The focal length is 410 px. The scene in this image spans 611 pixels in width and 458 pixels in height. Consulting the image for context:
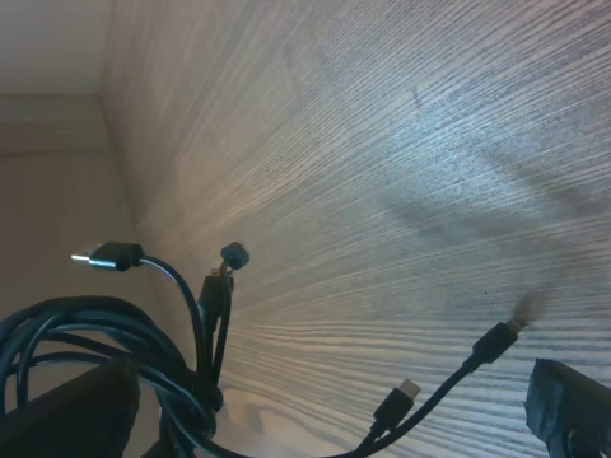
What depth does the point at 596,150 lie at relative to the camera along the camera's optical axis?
16.1cm

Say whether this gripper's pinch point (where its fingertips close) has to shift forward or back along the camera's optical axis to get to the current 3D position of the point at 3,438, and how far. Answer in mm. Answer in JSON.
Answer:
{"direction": "back", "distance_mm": 32}

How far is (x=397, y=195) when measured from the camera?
10.15 inches

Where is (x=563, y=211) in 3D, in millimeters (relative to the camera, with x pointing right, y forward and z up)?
(117, 178, 8)

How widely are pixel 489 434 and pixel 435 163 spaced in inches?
6.56

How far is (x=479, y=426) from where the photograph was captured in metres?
0.25

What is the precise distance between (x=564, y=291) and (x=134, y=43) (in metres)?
0.63

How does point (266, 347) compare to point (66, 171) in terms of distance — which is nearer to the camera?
point (266, 347)

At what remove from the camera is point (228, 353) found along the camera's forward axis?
580 mm

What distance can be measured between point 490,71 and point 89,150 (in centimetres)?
79.5

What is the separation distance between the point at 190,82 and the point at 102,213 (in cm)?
43.0

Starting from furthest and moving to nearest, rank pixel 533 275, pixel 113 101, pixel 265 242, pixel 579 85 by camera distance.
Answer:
pixel 113 101 → pixel 265 242 → pixel 533 275 → pixel 579 85

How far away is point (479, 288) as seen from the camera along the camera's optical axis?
224mm

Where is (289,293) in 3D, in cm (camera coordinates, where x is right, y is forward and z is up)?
(-1.4, 40.0, -6.2)

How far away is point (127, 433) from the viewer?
0.309ft

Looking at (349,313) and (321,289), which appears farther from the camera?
(321,289)

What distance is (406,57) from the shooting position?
0.751 ft

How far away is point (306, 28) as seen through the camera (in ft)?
0.96

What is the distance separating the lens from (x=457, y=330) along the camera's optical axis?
0.24 meters

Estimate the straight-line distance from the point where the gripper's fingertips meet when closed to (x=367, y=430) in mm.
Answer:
291

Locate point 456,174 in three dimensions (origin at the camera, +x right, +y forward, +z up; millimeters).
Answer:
(83, 219, 30)

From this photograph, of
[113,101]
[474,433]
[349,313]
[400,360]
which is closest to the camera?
[474,433]

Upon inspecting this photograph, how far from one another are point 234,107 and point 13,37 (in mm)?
468

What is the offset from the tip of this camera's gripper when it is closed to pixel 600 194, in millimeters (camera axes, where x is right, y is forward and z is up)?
(117, 69, 49)

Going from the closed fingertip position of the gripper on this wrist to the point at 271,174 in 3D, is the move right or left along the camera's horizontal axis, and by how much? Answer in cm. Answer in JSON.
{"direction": "left", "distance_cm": 3.7}

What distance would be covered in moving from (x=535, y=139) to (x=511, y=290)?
0.258 ft
